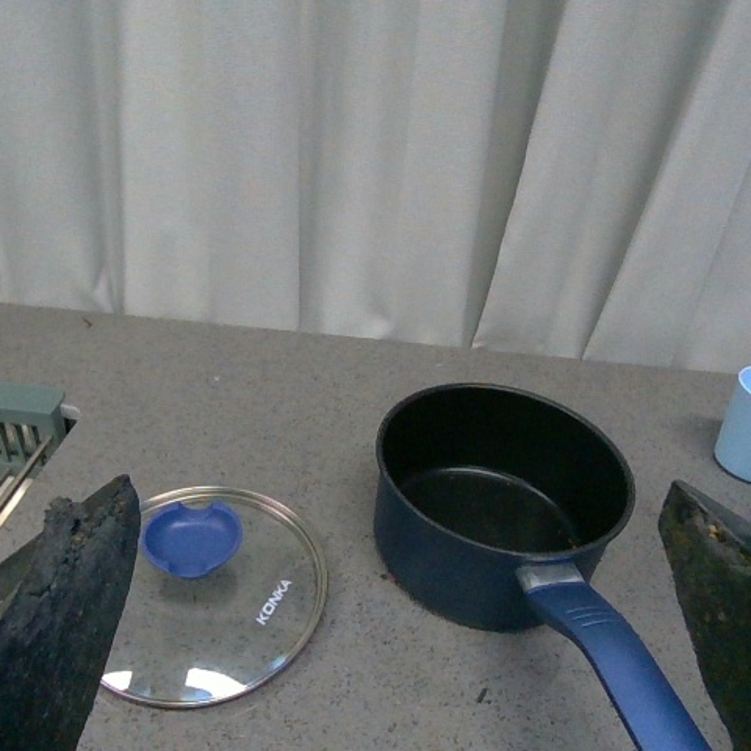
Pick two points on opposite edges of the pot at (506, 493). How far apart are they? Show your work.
Actual size ≈ 13.6 cm
Opposite edges: (515, 629), (625, 462)
Size in the image = √((625 - 515)² + (629 - 462)²) = 200 px
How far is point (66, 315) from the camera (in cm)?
71.7
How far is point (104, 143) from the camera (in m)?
0.631
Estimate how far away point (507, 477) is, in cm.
51.4
